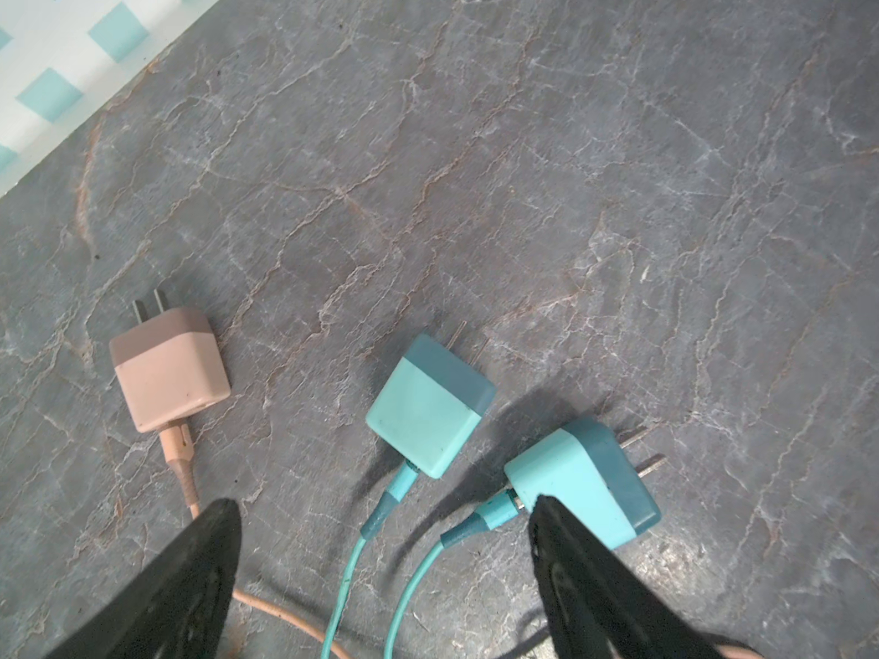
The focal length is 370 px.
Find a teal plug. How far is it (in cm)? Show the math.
Pixel: (435, 397)
Edge pixels: (398, 451), (461, 360)
Span in the image = sqrt((461 - 398)^2 + (451 - 360)^2) = 111 px
Physical span ≈ 4.5 cm
Distance from the camera = focal length * physical span / span in the image = 370 * 4.5 / 111 = 15.0 cm
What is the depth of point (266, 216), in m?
0.206
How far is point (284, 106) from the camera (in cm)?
21.3
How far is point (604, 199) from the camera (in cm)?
18.6
